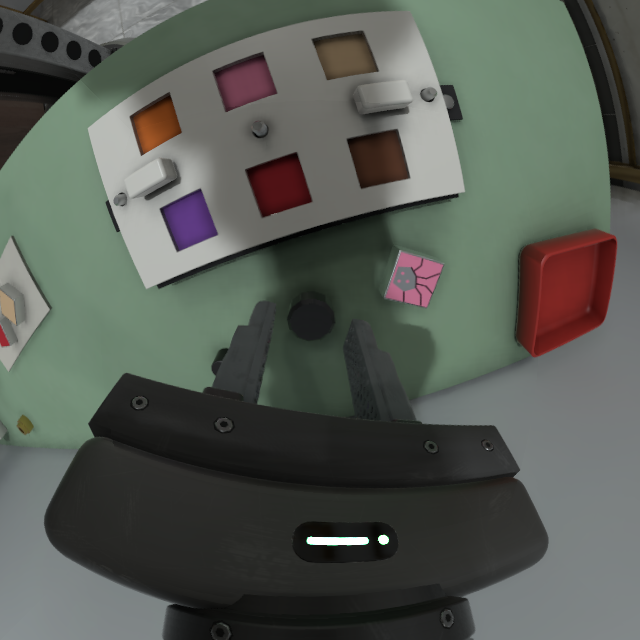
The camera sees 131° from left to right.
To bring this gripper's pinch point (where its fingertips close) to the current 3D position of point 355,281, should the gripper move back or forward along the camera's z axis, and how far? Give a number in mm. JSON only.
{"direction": "forward", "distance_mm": 23}

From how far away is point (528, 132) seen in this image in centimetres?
12.5

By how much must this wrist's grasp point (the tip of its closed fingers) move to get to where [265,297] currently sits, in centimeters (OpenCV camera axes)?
(-3.0, -1.8, 2.6)

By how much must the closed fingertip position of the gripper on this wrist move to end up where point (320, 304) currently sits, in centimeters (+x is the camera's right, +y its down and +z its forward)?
(0.5, -1.2, 0.1)

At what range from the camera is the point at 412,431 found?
6.6cm

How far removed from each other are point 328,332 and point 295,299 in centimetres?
2.7

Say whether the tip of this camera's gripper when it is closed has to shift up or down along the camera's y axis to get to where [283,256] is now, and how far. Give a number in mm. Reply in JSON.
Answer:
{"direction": "up", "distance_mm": 42}

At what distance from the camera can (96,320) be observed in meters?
0.180

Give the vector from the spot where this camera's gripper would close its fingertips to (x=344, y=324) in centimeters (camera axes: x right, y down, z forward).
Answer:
(2.2, 0.0, 3.8)

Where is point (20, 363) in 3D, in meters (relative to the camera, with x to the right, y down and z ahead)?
(-0.375, 0.054, 0.201)

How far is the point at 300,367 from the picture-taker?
0.206 meters

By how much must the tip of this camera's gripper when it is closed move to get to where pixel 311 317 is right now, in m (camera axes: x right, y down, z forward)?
(0.000, -0.005, 0.004)

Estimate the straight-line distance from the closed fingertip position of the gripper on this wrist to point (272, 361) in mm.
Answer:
65

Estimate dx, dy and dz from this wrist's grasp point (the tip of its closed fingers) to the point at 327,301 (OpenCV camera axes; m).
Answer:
(0.009, -0.014, 0.007)

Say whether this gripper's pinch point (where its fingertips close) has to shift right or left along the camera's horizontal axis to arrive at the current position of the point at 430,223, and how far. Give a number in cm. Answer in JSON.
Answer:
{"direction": "right", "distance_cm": 7.4}

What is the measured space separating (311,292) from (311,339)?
0.090 ft

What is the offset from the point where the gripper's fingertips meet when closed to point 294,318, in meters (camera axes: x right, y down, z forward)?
(-0.009, -0.004, 0.004)

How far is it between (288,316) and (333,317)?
2.6 cm

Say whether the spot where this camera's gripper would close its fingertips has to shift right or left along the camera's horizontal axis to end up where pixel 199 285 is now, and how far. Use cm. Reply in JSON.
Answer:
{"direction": "left", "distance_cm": 7.5}

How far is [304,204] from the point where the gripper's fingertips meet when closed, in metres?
0.065
